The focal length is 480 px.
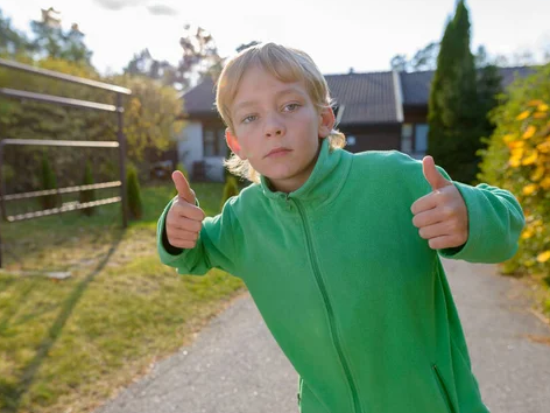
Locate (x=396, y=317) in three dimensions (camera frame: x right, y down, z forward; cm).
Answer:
(34, 31, 134)

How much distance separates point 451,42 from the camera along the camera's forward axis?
16.5m

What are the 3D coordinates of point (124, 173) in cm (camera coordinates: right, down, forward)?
(-252, -55, 806)

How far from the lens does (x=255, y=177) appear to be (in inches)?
69.4

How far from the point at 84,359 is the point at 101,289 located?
1.49 m

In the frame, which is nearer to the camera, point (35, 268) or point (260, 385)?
point (260, 385)

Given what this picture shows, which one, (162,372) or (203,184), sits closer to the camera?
(162,372)

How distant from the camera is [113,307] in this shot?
4231mm

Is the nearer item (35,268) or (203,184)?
(35,268)

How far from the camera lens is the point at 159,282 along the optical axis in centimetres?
504

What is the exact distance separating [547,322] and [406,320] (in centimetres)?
357

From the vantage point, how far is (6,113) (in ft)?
36.2

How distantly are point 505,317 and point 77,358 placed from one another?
3603 mm

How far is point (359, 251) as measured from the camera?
4.36 ft

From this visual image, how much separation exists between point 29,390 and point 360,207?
8.10ft

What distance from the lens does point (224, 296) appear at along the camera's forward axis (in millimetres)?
4975

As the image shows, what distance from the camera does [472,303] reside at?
482 centimetres

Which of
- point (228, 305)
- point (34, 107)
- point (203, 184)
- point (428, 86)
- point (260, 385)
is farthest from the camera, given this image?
point (428, 86)

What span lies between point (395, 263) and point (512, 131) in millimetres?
4852

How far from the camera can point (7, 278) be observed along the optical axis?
492cm

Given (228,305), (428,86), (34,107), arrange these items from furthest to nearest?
1. (428,86)
2. (34,107)
3. (228,305)

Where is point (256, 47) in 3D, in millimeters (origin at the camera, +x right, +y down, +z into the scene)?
(-57, -497, 1518)

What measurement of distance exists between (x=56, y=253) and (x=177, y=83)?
2002 inches
